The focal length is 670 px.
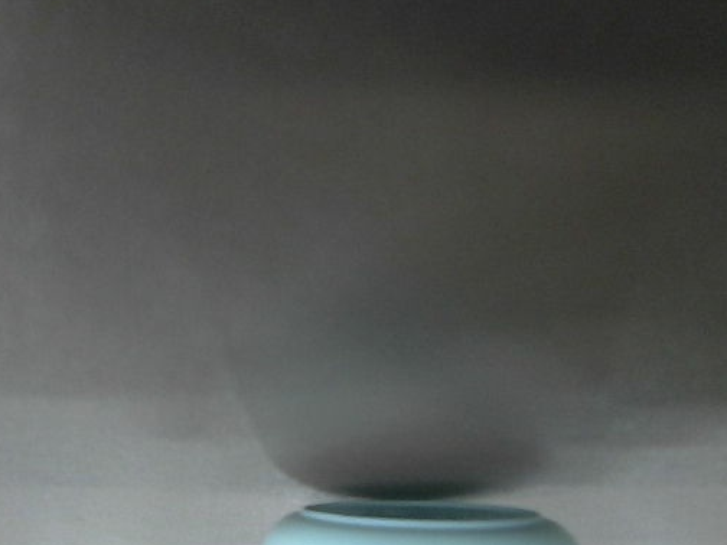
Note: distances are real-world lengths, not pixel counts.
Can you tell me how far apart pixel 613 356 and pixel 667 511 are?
0.380 ft

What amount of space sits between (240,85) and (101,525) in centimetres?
18.3

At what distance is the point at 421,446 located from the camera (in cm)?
10.1

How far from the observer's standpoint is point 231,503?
0.148 meters

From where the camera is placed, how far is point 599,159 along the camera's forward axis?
1.52 inches

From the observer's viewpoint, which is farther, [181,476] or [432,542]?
[181,476]

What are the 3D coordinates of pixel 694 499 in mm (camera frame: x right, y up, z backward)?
(72, -49, -146)

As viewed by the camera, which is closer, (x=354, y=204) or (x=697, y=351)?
(x=354, y=204)

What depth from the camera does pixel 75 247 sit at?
0.047 meters

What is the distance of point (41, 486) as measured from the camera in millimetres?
130

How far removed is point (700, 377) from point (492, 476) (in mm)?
56

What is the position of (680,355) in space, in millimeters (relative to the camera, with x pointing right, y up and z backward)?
(31, -8, -67)

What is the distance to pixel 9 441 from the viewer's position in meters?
0.097

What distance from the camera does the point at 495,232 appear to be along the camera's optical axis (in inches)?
1.80

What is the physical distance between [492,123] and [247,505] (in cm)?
13.3

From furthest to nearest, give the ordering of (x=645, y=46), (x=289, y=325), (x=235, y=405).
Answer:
(x=235, y=405)
(x=289, y=325)
(x=645, y=46)

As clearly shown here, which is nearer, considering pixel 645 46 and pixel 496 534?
pixel 645 46

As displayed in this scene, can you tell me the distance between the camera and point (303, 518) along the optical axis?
106mm

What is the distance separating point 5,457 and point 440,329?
0.275ft

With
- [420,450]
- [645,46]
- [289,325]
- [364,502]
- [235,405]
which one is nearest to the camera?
[645,46]

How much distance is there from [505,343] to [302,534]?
5.5 centimetres

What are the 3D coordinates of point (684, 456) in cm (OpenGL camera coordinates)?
(5.1, -2.9, -10.8)

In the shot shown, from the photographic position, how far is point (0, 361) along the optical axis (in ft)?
0.221
